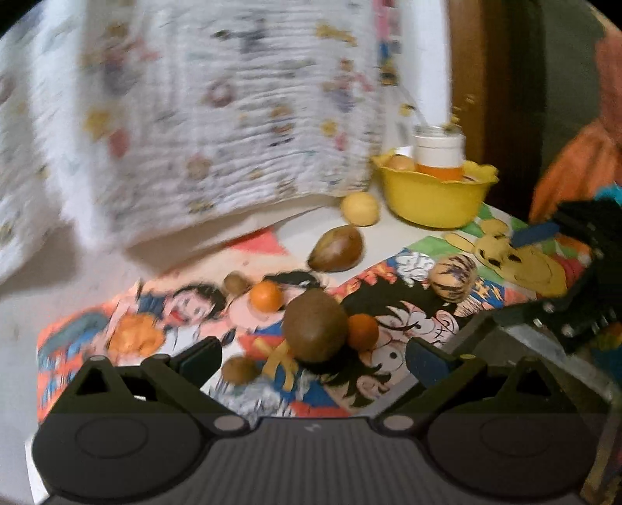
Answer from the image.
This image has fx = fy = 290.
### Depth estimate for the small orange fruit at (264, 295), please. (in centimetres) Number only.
28.6

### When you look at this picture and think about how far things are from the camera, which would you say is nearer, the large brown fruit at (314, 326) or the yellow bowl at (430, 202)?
large brown fruit

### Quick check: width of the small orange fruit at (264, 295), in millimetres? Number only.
34

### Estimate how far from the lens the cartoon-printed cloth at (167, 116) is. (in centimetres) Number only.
23.8

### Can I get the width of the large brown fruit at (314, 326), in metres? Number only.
0.054

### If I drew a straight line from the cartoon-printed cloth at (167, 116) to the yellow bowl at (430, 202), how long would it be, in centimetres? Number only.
36.4

